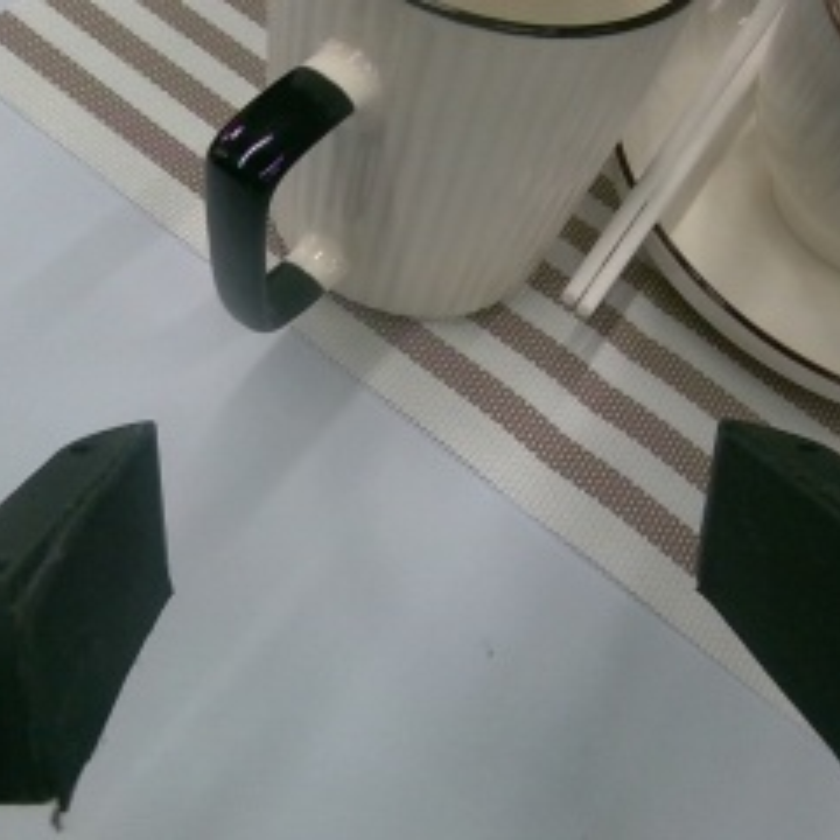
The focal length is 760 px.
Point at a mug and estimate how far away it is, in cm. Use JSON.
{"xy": [449, 106], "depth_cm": 14.1}
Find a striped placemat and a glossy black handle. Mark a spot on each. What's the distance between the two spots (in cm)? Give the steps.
Striped placemat: pixel (575, 407), depth ≈ 21.0 cm
Glossy black handle: pixel (295, 113), depth ≈ 13.2 cm
Difference in the image plane ≈ 8.6 cm
Depth difference = 21.0 - 13.2 = 7.8 cm
Total distance = sqrt(difference in the image plane^2 + depth difference^2) = sqrt(8.6^2 + 7.8^2) = 11.6 cm
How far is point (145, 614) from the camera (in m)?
0.092
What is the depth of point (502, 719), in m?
0.172
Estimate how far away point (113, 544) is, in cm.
8.3
